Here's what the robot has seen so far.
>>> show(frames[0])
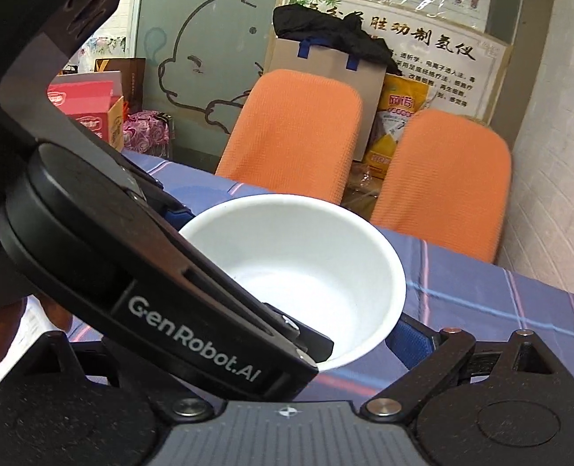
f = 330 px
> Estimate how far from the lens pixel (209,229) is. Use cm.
16.5
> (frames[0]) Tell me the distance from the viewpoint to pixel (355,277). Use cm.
15.9
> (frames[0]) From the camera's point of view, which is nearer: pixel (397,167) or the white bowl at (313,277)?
white bowl at (313,277)
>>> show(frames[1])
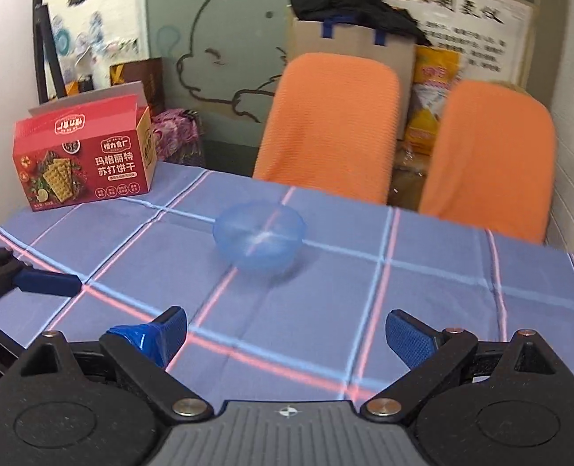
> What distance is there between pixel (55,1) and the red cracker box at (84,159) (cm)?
219.6
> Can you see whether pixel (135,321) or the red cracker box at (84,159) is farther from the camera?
red cracker box at (84,159)
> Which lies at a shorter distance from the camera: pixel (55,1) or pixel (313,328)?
pixel (313,328)
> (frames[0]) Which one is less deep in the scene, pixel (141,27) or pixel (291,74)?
pixel (291,74)
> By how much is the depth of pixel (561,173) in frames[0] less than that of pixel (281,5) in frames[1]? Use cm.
46.0
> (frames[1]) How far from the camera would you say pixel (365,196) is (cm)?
84.3
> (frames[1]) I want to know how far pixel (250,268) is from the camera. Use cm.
34.6
